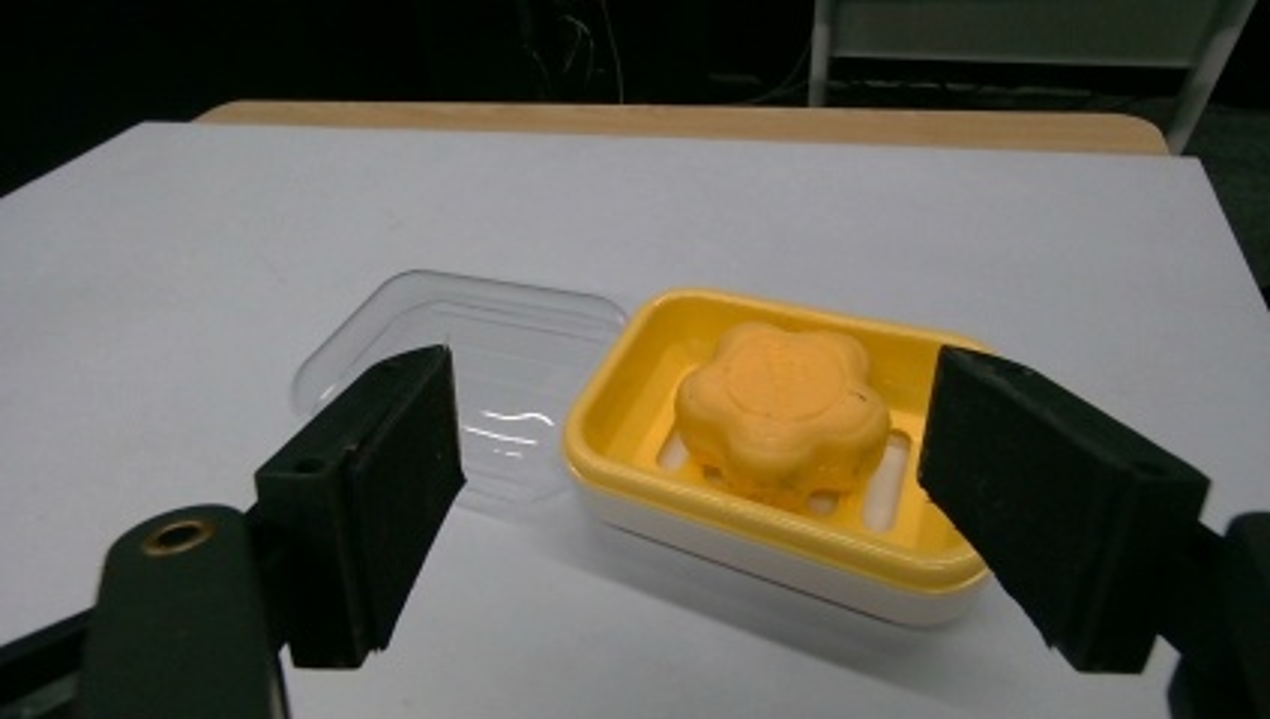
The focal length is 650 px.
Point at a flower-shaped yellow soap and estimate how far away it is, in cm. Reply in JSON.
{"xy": [783, 417], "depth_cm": 18.6}
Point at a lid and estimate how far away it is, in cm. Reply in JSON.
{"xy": [525, 337], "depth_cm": 29.9}
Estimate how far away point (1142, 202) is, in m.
0.31
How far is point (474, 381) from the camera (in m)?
0.28
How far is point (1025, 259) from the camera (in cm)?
29.4
